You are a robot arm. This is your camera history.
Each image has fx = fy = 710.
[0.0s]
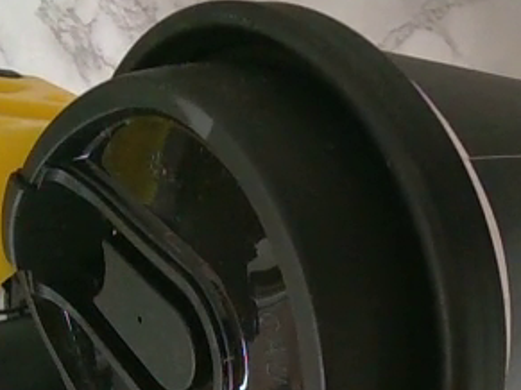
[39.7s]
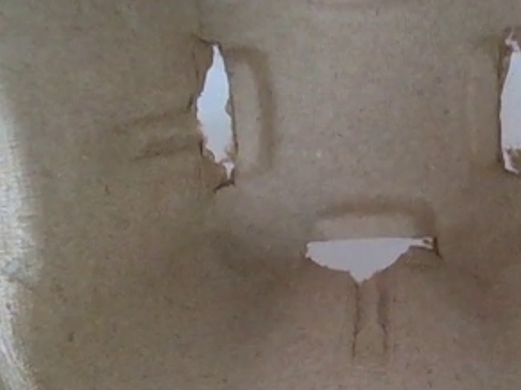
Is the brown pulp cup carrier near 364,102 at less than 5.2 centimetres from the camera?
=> No
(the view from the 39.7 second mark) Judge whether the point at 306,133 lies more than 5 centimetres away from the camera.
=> Yes
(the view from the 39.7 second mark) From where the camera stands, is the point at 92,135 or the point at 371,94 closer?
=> The point at 92,135
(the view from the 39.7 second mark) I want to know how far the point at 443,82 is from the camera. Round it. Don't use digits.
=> Twelve centimetres
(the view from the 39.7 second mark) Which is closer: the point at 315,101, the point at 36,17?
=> The point at 36,17
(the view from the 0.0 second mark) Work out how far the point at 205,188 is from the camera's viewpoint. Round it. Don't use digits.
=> Nine centimetres
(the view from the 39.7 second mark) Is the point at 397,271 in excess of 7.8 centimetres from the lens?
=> Yes
